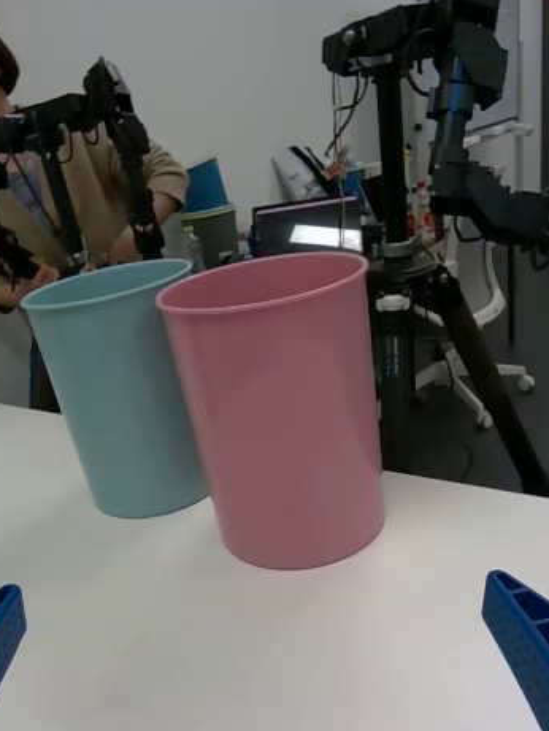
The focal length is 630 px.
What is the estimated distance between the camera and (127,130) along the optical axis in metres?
1.253

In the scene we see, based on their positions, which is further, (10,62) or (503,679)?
(10,62)

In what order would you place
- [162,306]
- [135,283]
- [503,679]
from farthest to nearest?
[135,283], [162,306], [503,679]

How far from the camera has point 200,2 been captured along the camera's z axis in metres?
2.272

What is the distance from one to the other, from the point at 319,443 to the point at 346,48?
1.927ft

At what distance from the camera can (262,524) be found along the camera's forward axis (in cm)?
47.5

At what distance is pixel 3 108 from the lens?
1.355 meters

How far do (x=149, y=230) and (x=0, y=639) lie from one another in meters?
1.296

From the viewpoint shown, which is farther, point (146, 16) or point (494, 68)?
point (146, 16)

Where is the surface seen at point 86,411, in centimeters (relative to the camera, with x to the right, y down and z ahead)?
(-16.9, 4.2, 55.6)

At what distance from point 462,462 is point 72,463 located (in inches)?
60.87

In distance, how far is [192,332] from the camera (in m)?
0.435

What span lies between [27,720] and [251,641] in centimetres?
15.3

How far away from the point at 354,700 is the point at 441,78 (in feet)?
2.302

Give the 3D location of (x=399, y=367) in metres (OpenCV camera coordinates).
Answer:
(0.168, 0.003, 0.855)

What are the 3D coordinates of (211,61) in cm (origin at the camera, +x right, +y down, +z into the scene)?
(-22.7, -109.0, 231.9)

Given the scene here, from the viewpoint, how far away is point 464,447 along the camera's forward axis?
210.3cm

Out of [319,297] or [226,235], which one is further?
[226,235]

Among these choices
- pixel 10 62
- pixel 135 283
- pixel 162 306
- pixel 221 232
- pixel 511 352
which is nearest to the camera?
pixel 162 306

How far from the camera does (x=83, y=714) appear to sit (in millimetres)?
373

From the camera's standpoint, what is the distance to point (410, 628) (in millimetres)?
403

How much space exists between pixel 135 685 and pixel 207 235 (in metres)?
1.512

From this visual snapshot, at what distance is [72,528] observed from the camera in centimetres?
58.9
